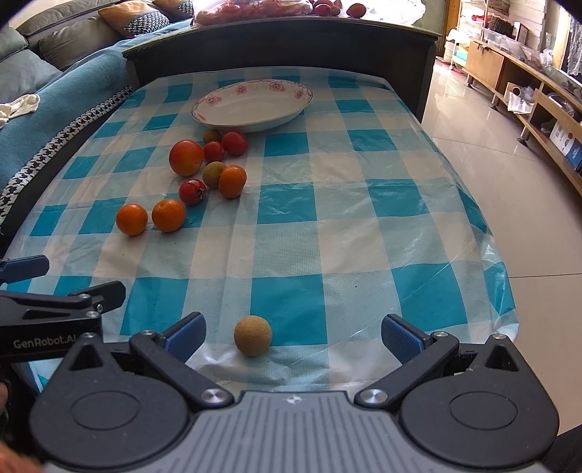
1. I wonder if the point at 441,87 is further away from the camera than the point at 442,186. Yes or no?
yes
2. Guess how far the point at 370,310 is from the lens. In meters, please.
Looks like 0.191 m.
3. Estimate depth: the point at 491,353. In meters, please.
It's 0.066 m away.
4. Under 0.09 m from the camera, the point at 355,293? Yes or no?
no
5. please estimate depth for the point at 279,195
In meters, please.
The camera is 0.270 m from the point at 279,195.
